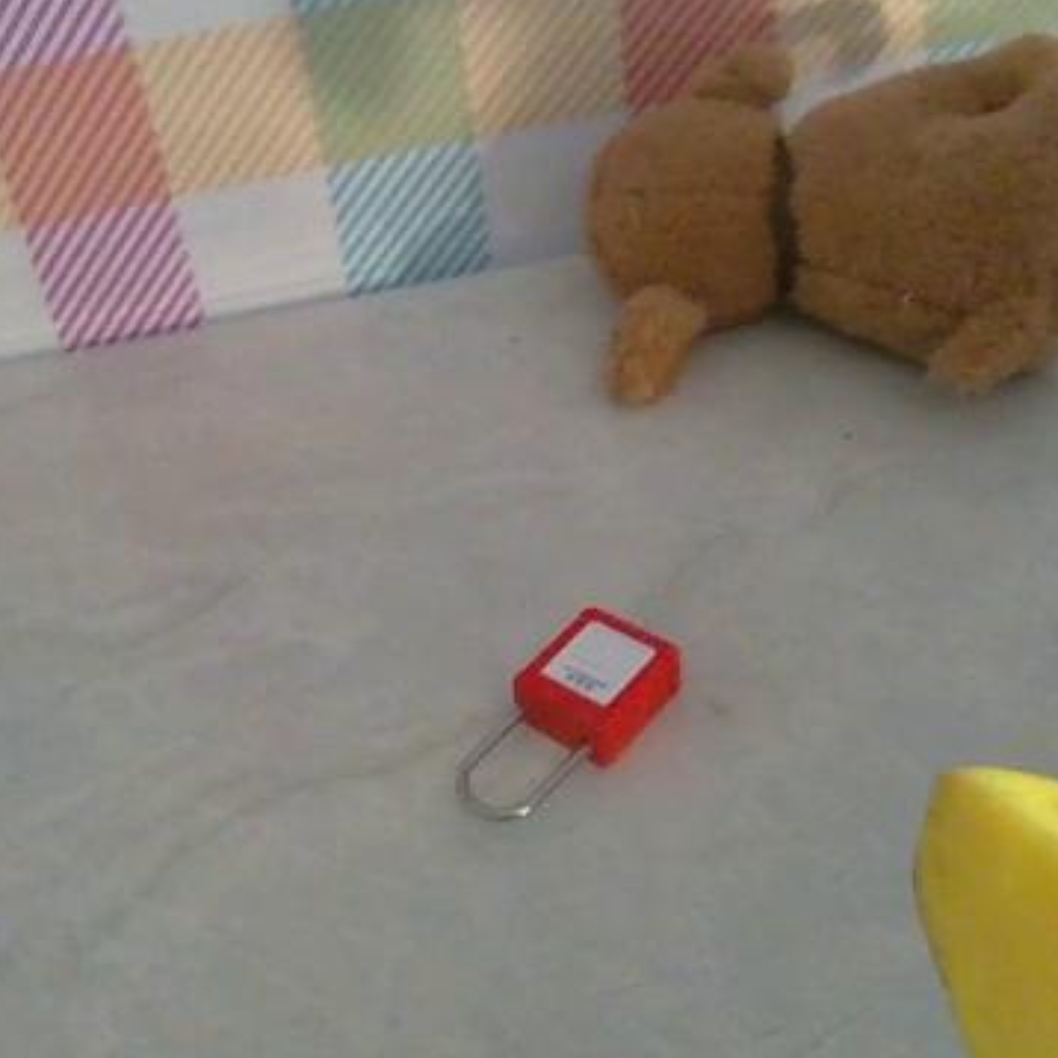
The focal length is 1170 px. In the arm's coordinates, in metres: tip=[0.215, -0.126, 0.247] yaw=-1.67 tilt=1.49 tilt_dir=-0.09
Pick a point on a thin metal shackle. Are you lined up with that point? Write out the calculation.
Thin metal shackle: at (462, 781)
Where the gripper would land if it went straight down: below the picture
Gap right in the picture ≈ -0.008 m
Gap up in the picture ≈ 0.197 m
Picture right, in the arm's axes = (cos(yaw), sin(yaw)) = (cos(-1.67), sin(-1.67)) = (-0.099, -0.995)
Picture up, in the arm's axes = (-sin(yaw), cos(yaw)) = (0.995, -0.099)
Move = gap right × picture right + gap up × picture up = -0.008 × (-0.099, -0.995) + 0.197 × (0.995, -0.099) = (0.197, -0.012) m
Goal = tip + move = (0.215, -0.126) + (0.197, -0.012) = (0.412, -0.138) m
Distance to move = √(0.197² + (-0.012)²) = 0.197 m
Lined up (within 0.02 m)? 0.197 ≥ 0.02, so no
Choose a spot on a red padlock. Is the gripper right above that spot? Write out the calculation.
Red padlock: at (607, 675)
Where the gripper would land if it went straight down: below the picture
Gap right in the picture ≈ 0.043 m
Gap up in the picture ≈ 0.222 m
Picture right, in the arm's axes = (cos(yaw), sin(yaw)) = (cos(-1.67), sin(-1.67)) = (-0.099, -0.995)
Picture up, in the arm's axes = (-sin(yaw), cos(yaw)) = (0.995, -0.099)
Move = gap right × picture right + gap up × picture up = 0.043 × (-0.099, -0.995) + 0.222 × (0.995, -0.099) = (0.217, -0.065) m
Goal = tip + move = (0.215, -0.126) + (0.217, -0.065) = (0.432, -0.191) m
Distance to move = √(0.217² + (-0.065)²) = 0.227 m
Lined up (within 0.02 m)? 0.227 ≥ 0.02, so no
